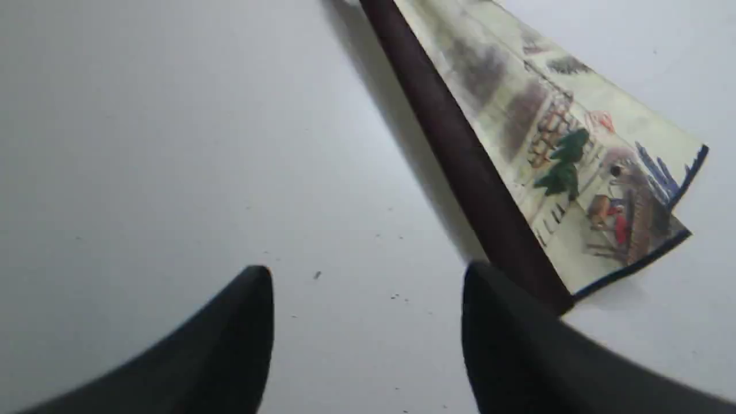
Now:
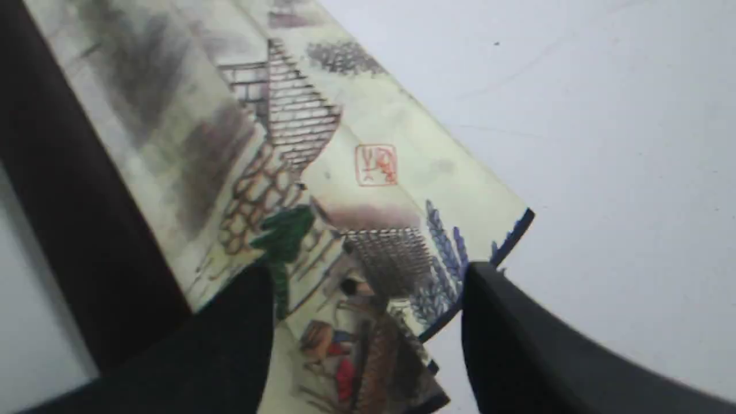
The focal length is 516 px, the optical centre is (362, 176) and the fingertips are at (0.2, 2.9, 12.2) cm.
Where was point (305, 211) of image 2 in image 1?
[583, 130]
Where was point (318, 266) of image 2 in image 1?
[595, 161]
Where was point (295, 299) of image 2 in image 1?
[582, 184]
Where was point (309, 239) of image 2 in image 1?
[587, 146]
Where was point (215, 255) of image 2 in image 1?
[524, 170]
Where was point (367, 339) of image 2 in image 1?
[632, 201]
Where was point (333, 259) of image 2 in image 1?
[603, 156]
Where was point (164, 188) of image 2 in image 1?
[491, 138]
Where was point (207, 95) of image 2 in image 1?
[520, 79]
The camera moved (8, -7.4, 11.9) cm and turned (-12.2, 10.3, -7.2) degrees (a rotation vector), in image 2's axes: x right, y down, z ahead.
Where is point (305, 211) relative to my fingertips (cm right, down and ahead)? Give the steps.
In image 1: (583, 130)
Lens distortion: small
Without the rotation = (583, 130) rotated by (12.2, -10.3, 7.2) degrees = (496, 44)
Parallax in x = 496 − 305 = 191 px
Pixels from centre = 496 − 362 = 134 px
Depth = (focal length × move right − pixels from centre × move ahead) ÷ parallax = (516 × 8 − 134 × 11.9) ÷ 191 = (4128 − 1594.6) ÷ 191 = 2533.4 ÷ 191 = 13.3 cm
Right of the camera = (x − centre x) × depth ÷ focal length = (305 − 362) × 13.3 ÷ 516 = -1.5 cm
Down from the camera = (y − centre y) × depth ÷ focal length = (211 − 176) × 13.3 ÷ 516 = 0.9 cm
Offset = (right, down, depth) − fingertips = (-1.5, 0.9, 13.3) − (0.2, 2.9, 12.2) = (-1.7, -2.0, 1.1) cm
Between the fingers? no
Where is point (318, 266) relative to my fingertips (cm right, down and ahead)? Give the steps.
In image 1: (595, 161)
Lens distortion: small
Without the rotation = (595, 161) rotated by (12.2, -10.3, 7.2) degrees = (501, 76)
Parallax in y = 76 − 266 = -190 px
Pixels from centre = 76 − 176 = -100 px
Depth = (focal length × move down − pixels from centre × move ahead) ÷ parallax = (516 × (-7.4) − (-100) × 11.9) ÷ (-190) = (-3818.4 − (-1190)) ÷ (-190) = -2628.4 ÷ (-190) = 13.8 cm
Right of the camera = (x − centre x) × depth ÷ focal length = (318 − 362) × 13.8 ÷ 516 = -1.2 cm
Down from the camera = (y − centre y) × depth ÷ focal length = (266 − 176) × 13.8 ÷ 516 = 2.4 cm
Offset = (right, down, depth) − fingertips = (-1.2, 2.4, 13.8) − (0.2, 2.9, 12.2) = (-1.4, -0.5, 1.6) cm
Between the fingers? no
